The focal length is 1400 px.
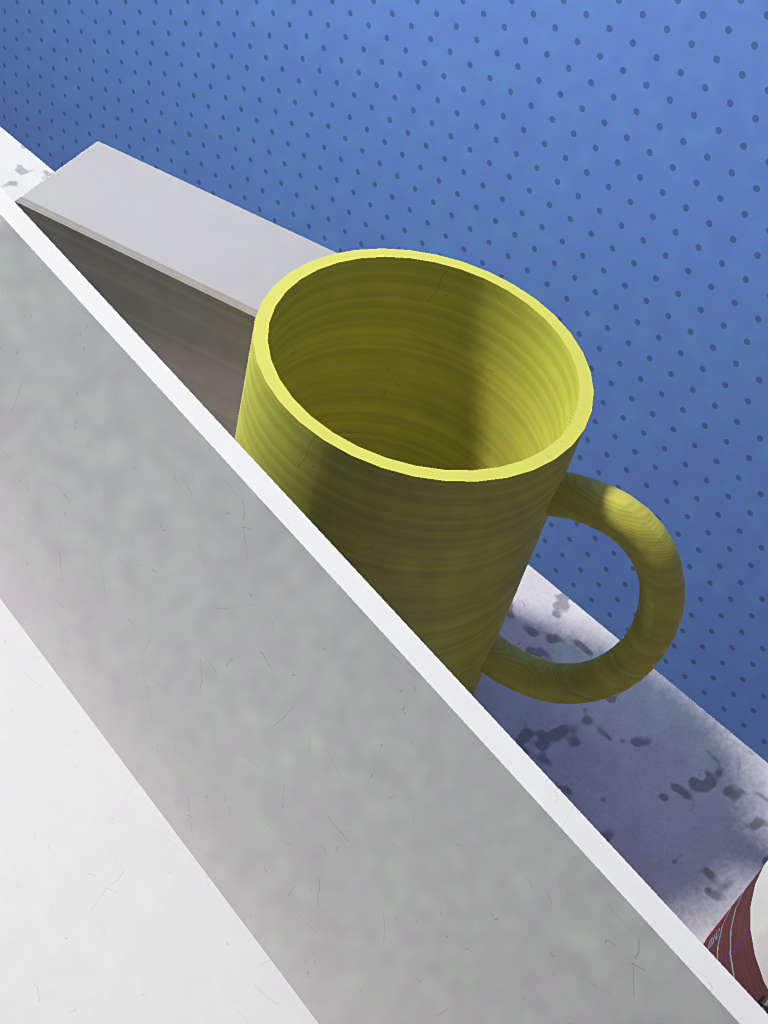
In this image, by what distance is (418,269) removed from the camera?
31.9cm

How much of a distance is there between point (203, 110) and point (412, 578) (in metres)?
0.387

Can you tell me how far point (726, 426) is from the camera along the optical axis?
491 millimetres

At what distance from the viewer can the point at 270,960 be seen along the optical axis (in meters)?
0.301

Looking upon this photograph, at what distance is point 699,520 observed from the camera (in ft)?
1.703

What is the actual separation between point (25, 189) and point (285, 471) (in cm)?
23.8

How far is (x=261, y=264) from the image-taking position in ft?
1.222

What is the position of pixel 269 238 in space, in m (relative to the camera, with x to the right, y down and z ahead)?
(-0.031, -0.075, 0.381)

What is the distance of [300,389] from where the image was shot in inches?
13.15

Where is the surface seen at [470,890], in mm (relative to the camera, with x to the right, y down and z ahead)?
(14, 61, 225)

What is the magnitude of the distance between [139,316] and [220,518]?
14.9cm

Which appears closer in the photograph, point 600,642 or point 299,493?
point 299,493

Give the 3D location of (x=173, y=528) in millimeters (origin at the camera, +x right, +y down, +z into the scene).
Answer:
(-39, 3, 260)

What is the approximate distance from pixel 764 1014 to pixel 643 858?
157 mm

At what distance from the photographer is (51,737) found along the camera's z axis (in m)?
0.327

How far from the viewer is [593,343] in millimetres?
517

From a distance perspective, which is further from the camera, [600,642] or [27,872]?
[600,642]

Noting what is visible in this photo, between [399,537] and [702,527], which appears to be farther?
[702,527]

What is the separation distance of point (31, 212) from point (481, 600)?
0.545ft

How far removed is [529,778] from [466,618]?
10.5 cm

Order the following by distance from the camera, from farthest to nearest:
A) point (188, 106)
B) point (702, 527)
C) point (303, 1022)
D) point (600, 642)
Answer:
point (188, 106), point (702, 527), point (600, 642), point (303, 1022)

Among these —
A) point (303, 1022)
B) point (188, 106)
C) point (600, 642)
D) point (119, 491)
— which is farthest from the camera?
point (188, 106)

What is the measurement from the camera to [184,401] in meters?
0.243
